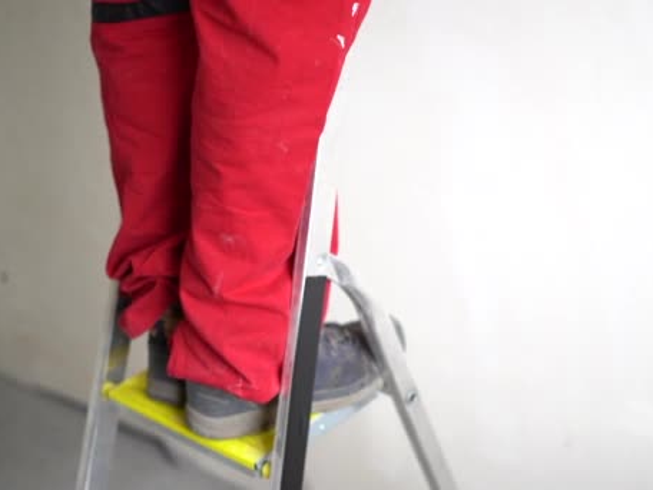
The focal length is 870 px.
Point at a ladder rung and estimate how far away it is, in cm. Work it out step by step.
Pixel: (224, 449)
Opposite edges: (106, 397), (344, 420)
Size in the image = √((344 - 106)² + (420 - 397)²) = 239 px
Actual size ≈ 29.4 cm
Distance from the camera = focal length × actual size / size in the image = 870 × 29.4 / 239 = 107.0 cm
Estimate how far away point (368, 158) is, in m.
1.47
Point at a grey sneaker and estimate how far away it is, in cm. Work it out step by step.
Pixel: (328, 388)
Opposite edges: (189, 426), (398, 325)
Size in the image = √((398 - 189)² + (426 - 325)²) = 232 px
Actual size ≈ 29.7 cm
Distance from the camera = focal length × actual size / size in the image = 870 × 29.7 / 232 = 111.4 cm
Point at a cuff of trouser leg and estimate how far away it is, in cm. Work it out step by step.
Pixel: (215, 368)
Opposite edges: (171, 347), (275, 397)
Size in the image = √((275 - 171)² + (397 - 347)²) = 115 px
Actual size ≈ 13.1 cm
Distance from the camera = focal length × actual size / size in the image = 870 × 13.1 / 115 = 99.1 cm
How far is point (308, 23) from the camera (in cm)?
85.2
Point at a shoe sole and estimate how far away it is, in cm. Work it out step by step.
Pixel: (268, 416)
Opposite edges: (192, 430), (380, 390)
Size in the image = √((380 - 192)² + (430 - 390)²) = 192 px
Actual size ≈ 22.6 cm
Distance from the camera = focal length × actual size / size in the image = 870 × 22.6 / 192 = 102.4 cm
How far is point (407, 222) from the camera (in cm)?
148.2
